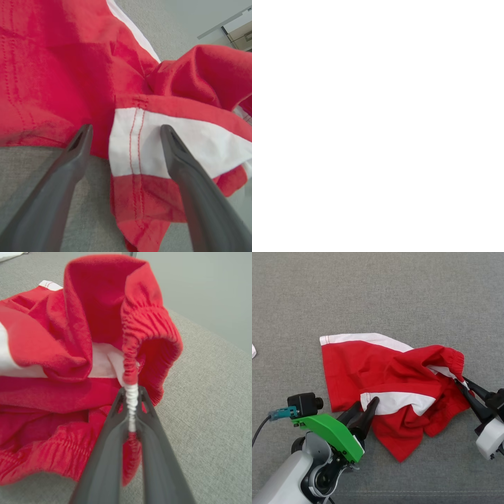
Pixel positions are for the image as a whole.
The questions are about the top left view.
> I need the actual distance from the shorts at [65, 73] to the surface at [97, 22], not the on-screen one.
Around 4.1cm.
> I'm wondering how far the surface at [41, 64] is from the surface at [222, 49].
Around 12.4cm.
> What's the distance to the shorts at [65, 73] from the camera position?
Around 10.6cm.
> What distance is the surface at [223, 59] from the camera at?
Around 11.9cm.
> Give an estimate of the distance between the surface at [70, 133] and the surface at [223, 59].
Around 11.5cm.
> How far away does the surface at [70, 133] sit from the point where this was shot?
Around 10.2cm.
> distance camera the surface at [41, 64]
Around 10.1cm.
